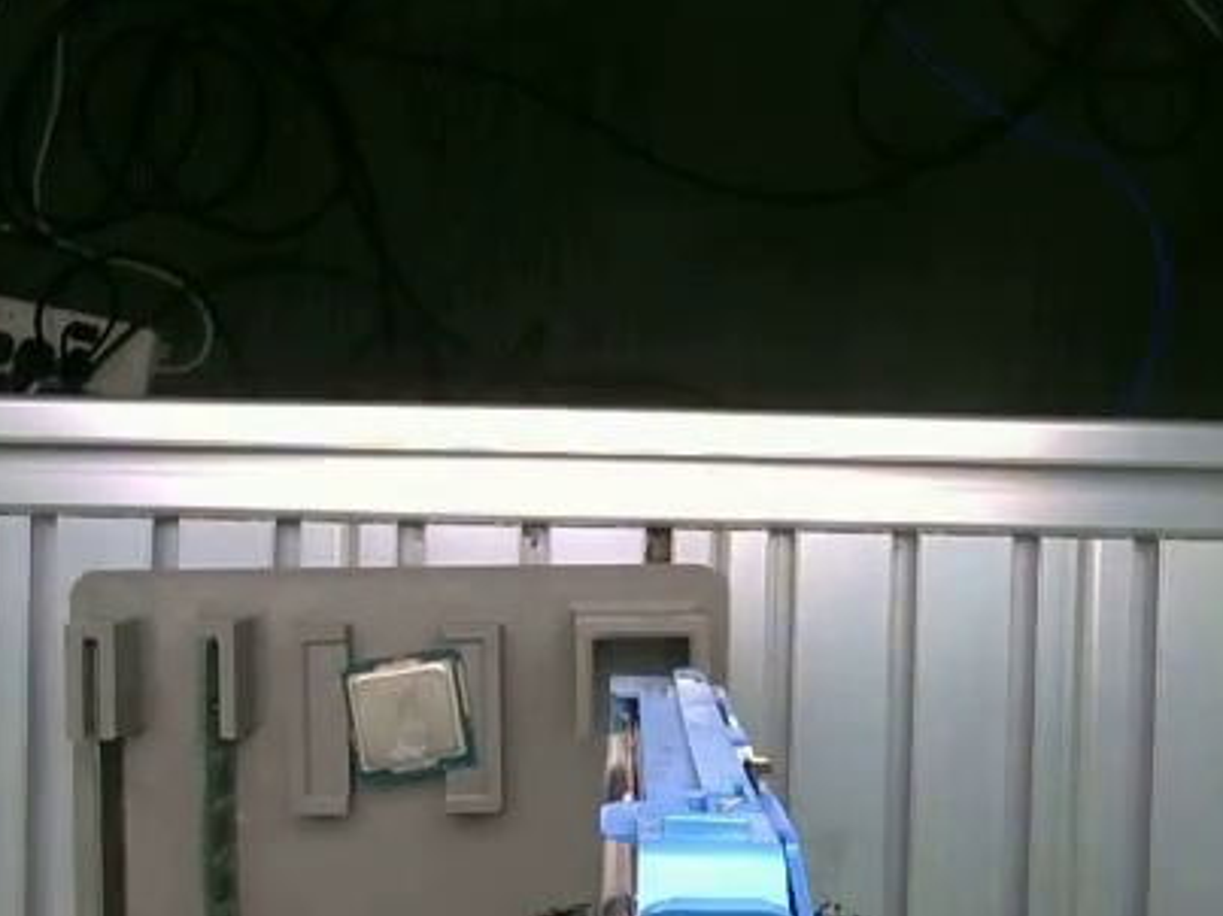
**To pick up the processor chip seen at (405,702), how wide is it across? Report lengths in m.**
0.034

